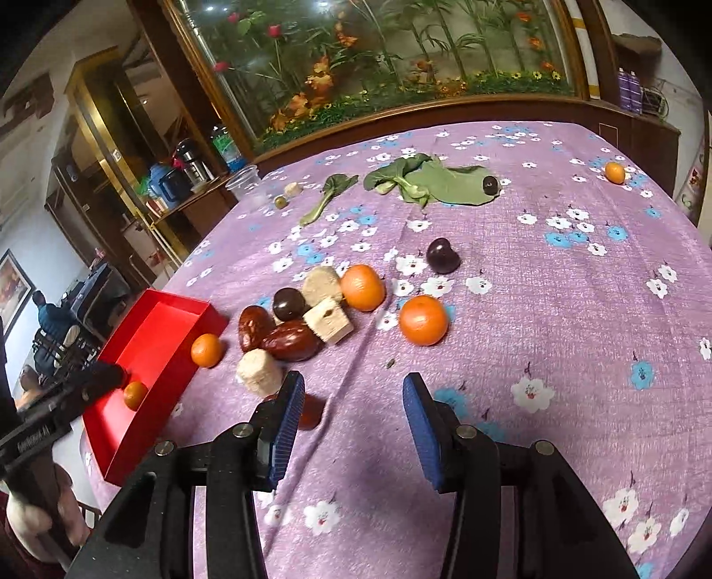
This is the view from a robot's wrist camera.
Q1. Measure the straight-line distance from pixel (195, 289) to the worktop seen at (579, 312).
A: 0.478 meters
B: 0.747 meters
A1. A: 0.478 meters

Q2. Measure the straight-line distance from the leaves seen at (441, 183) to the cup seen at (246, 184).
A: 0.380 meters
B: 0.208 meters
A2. A: 0.380 meters

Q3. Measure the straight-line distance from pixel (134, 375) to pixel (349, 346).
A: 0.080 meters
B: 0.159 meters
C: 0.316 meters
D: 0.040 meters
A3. C: 0.316 meters

